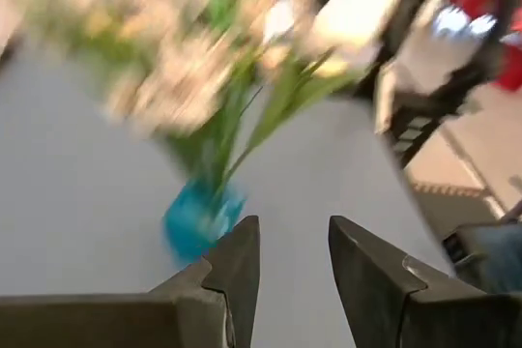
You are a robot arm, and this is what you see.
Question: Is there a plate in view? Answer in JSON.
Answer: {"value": false}

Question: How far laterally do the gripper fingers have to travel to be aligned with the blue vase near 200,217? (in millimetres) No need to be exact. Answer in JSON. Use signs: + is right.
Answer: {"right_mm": -75}

